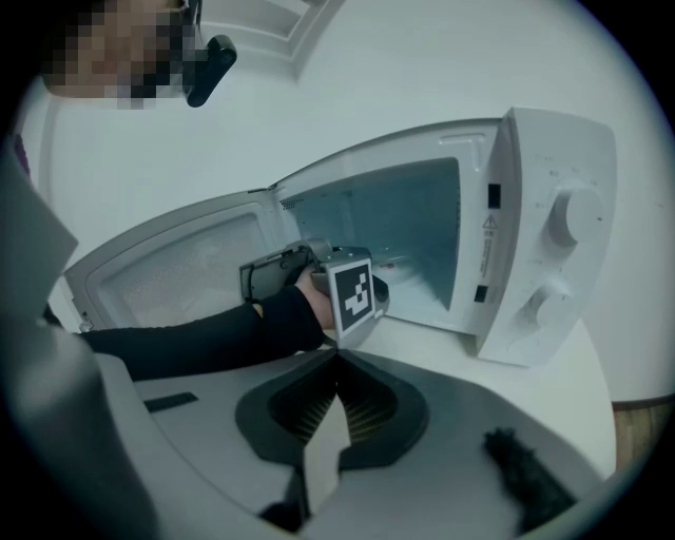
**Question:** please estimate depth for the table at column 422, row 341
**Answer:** Approximately 20.4 centimeters.

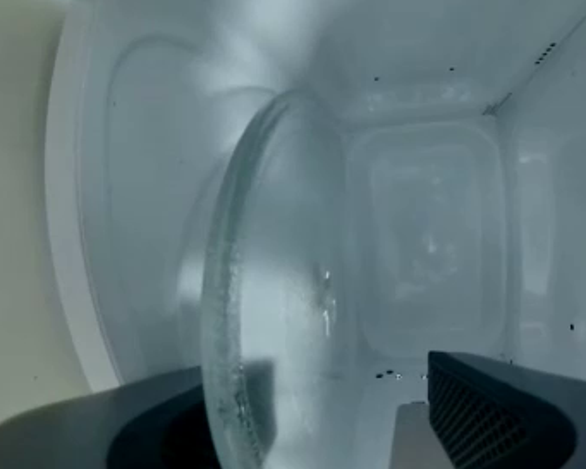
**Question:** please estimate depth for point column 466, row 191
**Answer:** Approximately 22.3 centimeters.

